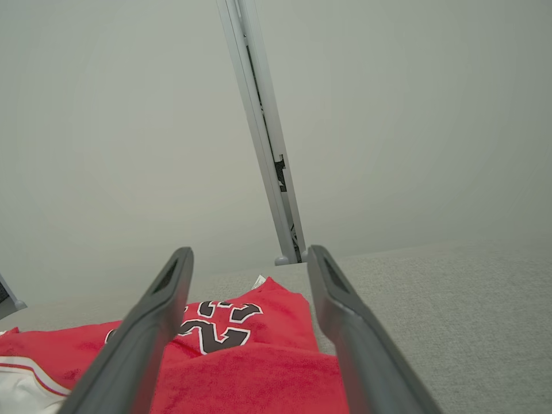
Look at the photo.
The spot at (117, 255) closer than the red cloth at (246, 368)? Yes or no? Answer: no
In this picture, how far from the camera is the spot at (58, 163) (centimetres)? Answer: around 71.6 centimetres
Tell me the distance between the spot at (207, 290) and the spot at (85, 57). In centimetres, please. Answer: around 62.5 centimetres
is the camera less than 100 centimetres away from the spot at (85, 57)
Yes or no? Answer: yes
